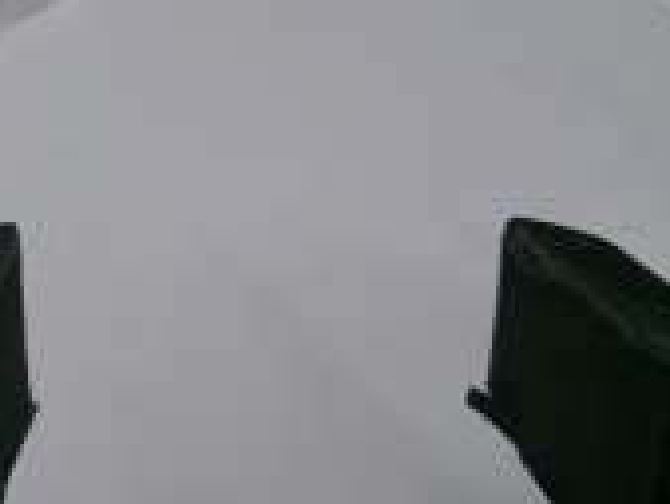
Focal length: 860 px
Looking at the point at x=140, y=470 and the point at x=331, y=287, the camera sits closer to the point at x=140, y=470.
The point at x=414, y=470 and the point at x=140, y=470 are 7.6cm apart.
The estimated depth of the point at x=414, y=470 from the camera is 24.8cm.
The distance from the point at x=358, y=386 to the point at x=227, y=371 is 3.9cm.
